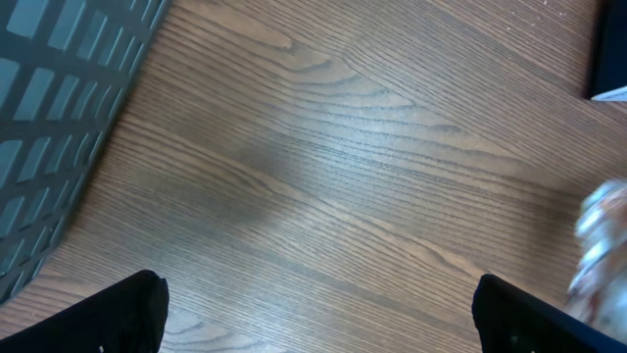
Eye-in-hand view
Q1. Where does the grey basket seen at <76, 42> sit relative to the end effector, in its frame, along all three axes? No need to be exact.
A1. 5 inches to the left, 3 inches up, 4 inches forward

